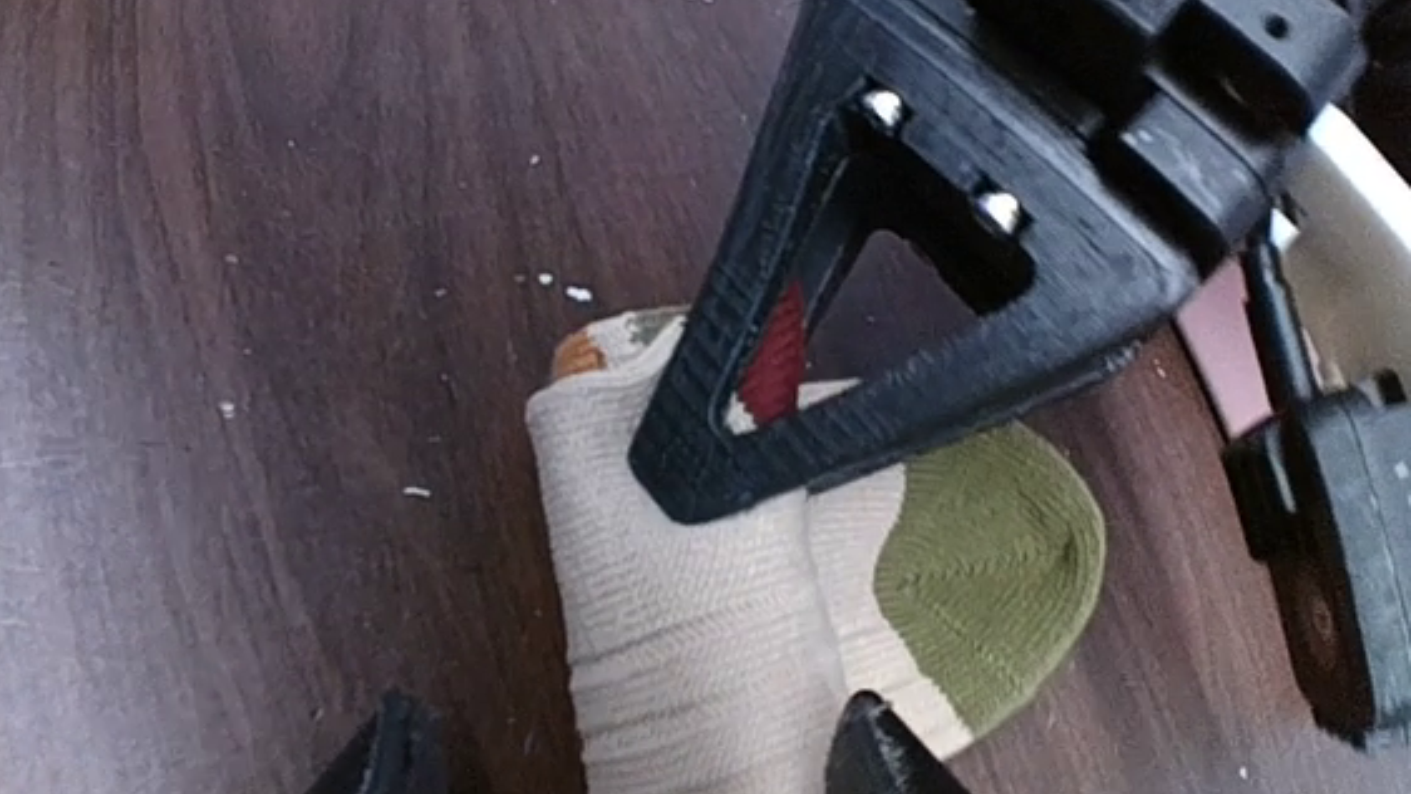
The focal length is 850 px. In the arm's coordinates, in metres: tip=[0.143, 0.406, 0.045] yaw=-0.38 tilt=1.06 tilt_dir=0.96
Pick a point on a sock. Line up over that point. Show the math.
Sock: at (935, 586)
Where the gripper would land: (576, 745)
Offset right in the image ≈ 0.076 m
Offset up in the image ≈ 0.029 m
Image right, in the arm's axes = (cos(yaw), sin(yaw)) = (cos(-0.38), sin(-0.38)) = (0.929, -0.371)
Image up, in the arm's axes = (-sin(yaw), cos(yaw)) = (0.371, 0.929)
Move = offset right * image right + offset up * image up = 0.076 * (0.929, -0.371) + 0.029 * (0.371, 0.929) = (0.081, -0.001) m
New position = tip + move = (0.143, 0.406) + (0.081, -0.001) = (0.224, 0.405) m
Distance to move = sqrt(0.081^2 + (-0.001)^2) = 0.081 m
Already lined up (within 0.02 m)? 0.081 >= 0.02, so no
